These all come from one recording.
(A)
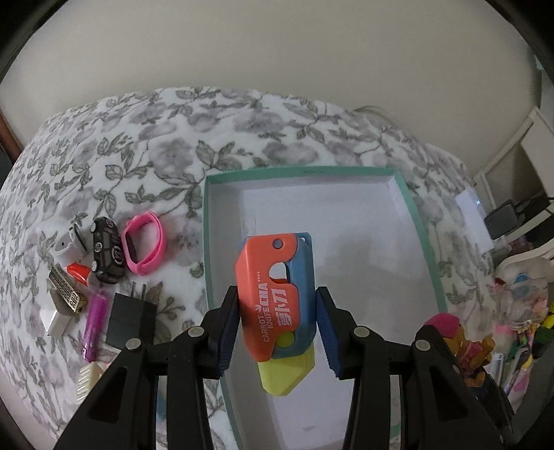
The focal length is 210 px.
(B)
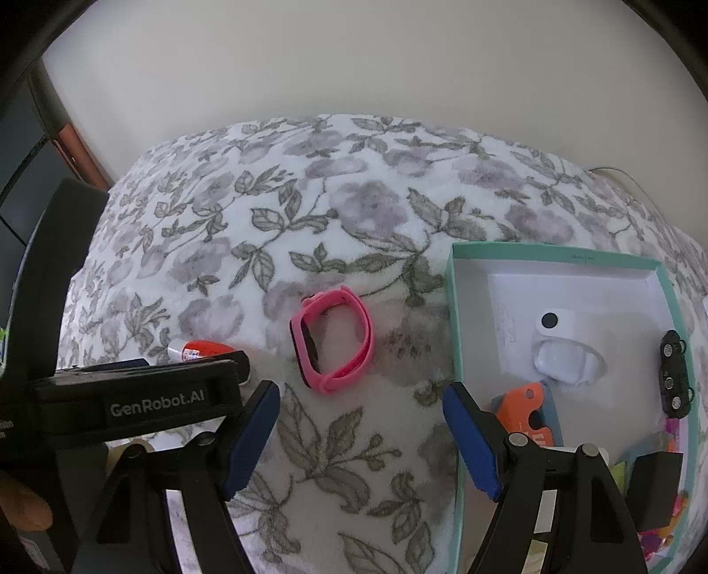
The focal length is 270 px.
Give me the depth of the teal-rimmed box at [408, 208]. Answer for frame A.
21.8 cm

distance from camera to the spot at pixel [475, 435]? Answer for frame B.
7.6 cm

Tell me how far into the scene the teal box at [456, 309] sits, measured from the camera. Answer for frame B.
13.8 cm

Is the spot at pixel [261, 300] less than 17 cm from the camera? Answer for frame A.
yes

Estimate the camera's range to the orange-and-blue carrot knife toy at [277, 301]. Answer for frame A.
10.1 cm

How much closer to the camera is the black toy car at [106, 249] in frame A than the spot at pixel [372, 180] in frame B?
8.0 cm

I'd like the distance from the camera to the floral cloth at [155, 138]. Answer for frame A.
25.0 cm

